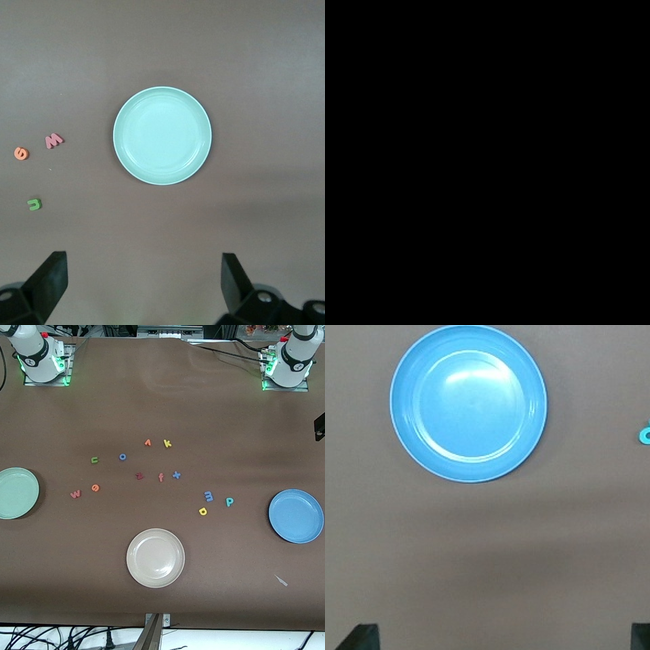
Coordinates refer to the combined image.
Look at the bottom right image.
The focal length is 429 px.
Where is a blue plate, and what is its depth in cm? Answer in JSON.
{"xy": [469, 401], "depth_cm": 55.5}
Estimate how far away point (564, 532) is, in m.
0.587
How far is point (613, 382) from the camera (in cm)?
55.7
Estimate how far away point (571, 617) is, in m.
0.606
